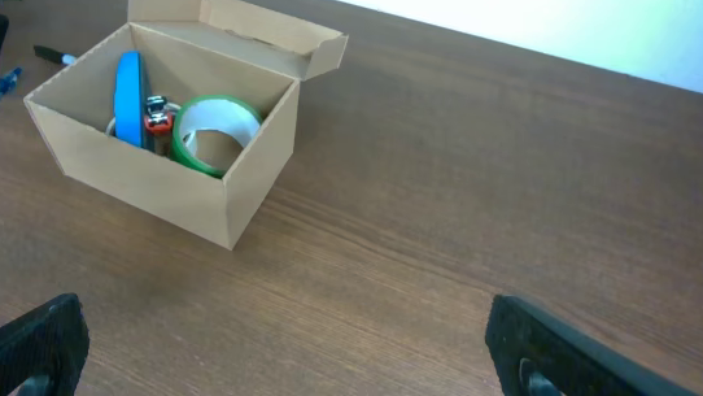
### The box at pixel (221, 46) — left of the gripper or not?
Yep

### The tape roll at pixel (223, 114) — left of the gripper or not?
Yep

### Work out how far the box is from the camera's viewpoint. [meters] Digits only.
0.436

